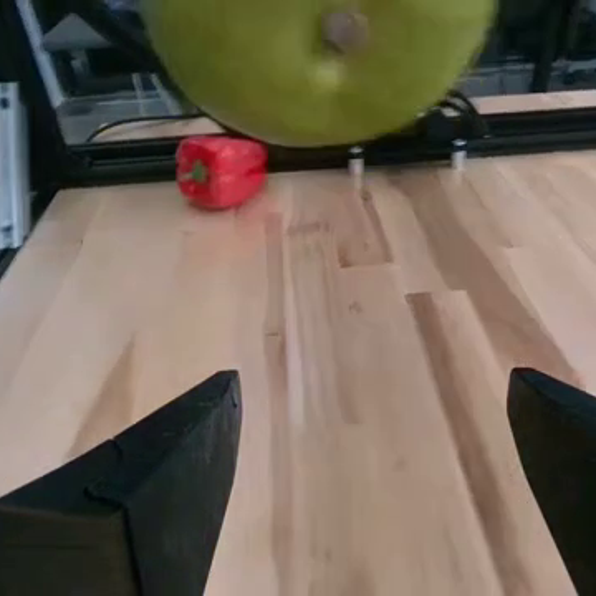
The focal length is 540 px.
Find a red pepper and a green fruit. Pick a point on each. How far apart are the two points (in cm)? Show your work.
Red pepper: at (219, 159), depth ≈ 46.7 cm
Green fruit: at (345, 68), depth ≈ 12.2 cm
Difference in the image plane ≈ 12.3 cm
Depth difference = 46.7 - 12.2 = 34.5 cm
Distance = √(difference in the image plane² + depth difference²) = √(12.3² + 34.5²) = 36.6 cm
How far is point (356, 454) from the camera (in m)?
0.285
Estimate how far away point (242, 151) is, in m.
0.485
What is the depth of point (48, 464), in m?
0.286
